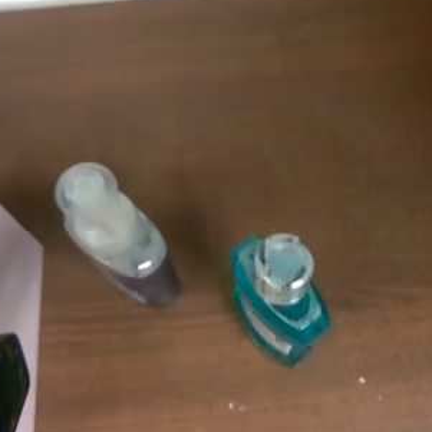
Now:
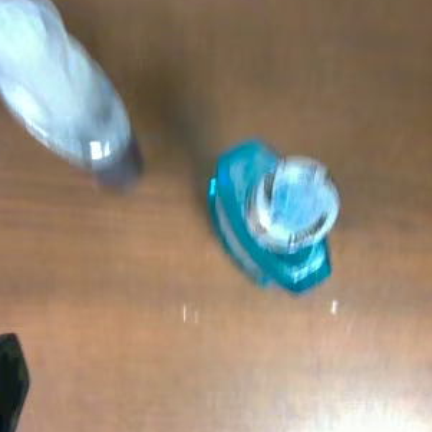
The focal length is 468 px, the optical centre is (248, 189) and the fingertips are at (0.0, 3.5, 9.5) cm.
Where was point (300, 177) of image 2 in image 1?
[283, 241]
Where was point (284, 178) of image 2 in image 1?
[272, 244]
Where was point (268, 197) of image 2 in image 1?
[262, 261]
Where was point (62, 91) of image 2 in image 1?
[118, 225]
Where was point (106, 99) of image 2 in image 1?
[147, 229]
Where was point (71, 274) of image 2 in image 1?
[132, 388]
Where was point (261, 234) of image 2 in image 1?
[266, 294]
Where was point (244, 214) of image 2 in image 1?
[255, 288]
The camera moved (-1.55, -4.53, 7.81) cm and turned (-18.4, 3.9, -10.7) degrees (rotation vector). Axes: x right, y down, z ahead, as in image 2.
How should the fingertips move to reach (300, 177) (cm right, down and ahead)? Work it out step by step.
Same point in image 1: (283, 241)
Lens distortion: small
Corrected for the turn = (283, 241) rotated by (18.4, -3.9, 10.7) degrees = (255, 93)
Shift in y = 93 − 177 = -84 px
Pixels from centre = 93 − 189 = -96 px
Depth = (focal length × move down − pixels from centre × move ahead) ÷ shift = (468 × (-4.53) − (-96) × 7.81) ÷ (-84) = (-2120.04 − (-749.76)) ÷ (-84) = -1370.28 ÷ (-84) = 16.3 cm
Right of the camera = (x − centre x) × depth ÷ focal length = (300 − 248) × 16.3 ÷ 468 = 1.8 cm
Down from the camera = (y − centre y) × depth ÷ focal length = (177 − 189) × 16.3 ÷ 468 = -0.4 cm
From the fingertips = (right, down, depth) − fingertips = (1.8, -0.4, 16.3) − (0.0, 3.5, 9.5) = (1.8, -3.9, 6.8) cm
Is that point where the fingertips would close? no
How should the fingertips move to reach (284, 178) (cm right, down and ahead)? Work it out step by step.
Same point in image 1: (272, 244)
Lens distortion: small
Corrected for the turn = (272, 244) rotated by (18.4, -3.9, 10.7) degrees = (244, 94)
Shift in y = 94 − 178 = -84 px
Pixels from centre = 94 − 189 = -95 px
Depth = (focal length × move down − pixels from centre × move ahead) ÷ shift = (468 × (-4.53) − (-95) × 7.81) ÷ (-84) = (-2120.04 − (-741.95)) ÷ (-84) = -1378.09 ÷ (-84) = 16.4 cm
Right of the camera = (x − centre x) × depth ÷ focal length = (284 − 248) × 16.4 ÷ 468 = 1.3 cm
Down from the camera = (y − centre y) × depth ÷ focal length = (178 − 189) × 16.4 ÷ 468 = -0.4 cm
From the fingertips = (right, down, depth) − fingertips = (1.3, -0.4, 16.4) − (0.0, 3.5, 9.5) = (1.3, -3.9, 6.9) cm
Is that point where the fingertips would close? no
